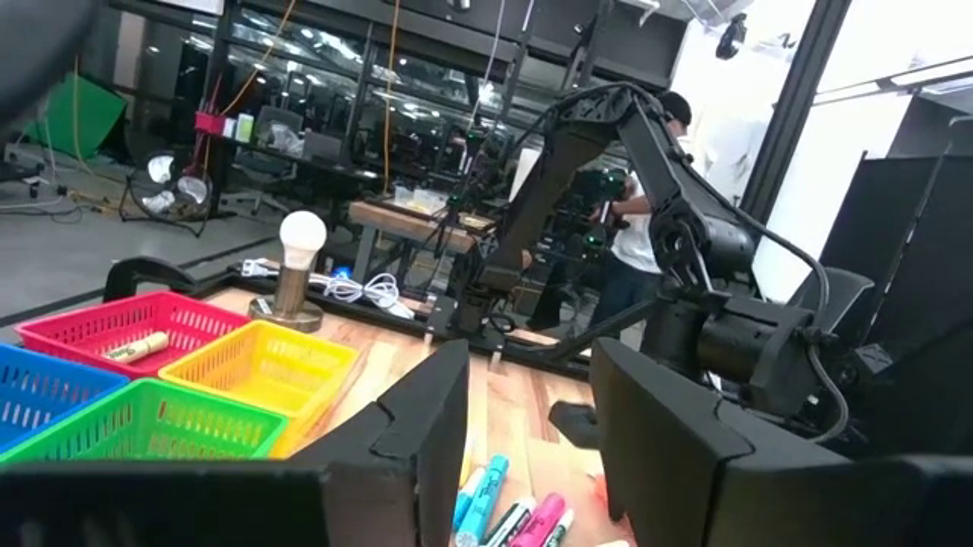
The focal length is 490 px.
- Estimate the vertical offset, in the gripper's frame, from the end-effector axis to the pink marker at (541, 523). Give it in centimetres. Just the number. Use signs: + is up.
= -26
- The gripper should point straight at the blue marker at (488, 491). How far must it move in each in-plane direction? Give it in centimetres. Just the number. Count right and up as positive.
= (-1, -25)
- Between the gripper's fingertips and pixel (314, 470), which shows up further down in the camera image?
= Pixel (314, 470)
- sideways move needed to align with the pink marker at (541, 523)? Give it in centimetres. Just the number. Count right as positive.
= +3
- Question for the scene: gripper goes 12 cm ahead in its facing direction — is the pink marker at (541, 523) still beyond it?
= Yep
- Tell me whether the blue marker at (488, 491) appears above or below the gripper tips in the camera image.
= Below
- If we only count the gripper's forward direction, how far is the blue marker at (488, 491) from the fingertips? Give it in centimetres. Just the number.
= 23
